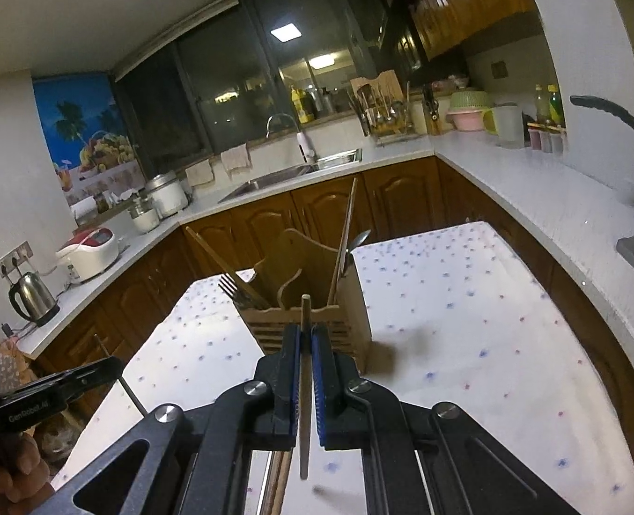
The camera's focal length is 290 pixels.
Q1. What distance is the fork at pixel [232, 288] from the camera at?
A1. Its depth is about 13.4 inches.

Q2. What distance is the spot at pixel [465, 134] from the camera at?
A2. Its depth is about 50.0 inches.

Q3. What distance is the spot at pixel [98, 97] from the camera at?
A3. Its depth is about 60.5 inches.

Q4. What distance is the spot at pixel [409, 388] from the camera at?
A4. Its depth is about 11.8 inches.

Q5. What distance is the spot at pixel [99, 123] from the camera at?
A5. Its depth is about 61.9 inches.

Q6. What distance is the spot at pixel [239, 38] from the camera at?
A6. Its depth is about 61.0 inches.

